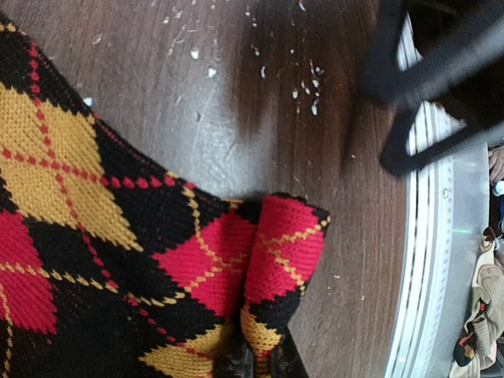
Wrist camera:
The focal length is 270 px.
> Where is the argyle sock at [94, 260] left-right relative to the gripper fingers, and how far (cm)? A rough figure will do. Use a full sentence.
The left-right offset of the argyle sock at [94, 260] with respect to the end effector is 5 centimeters to the left.
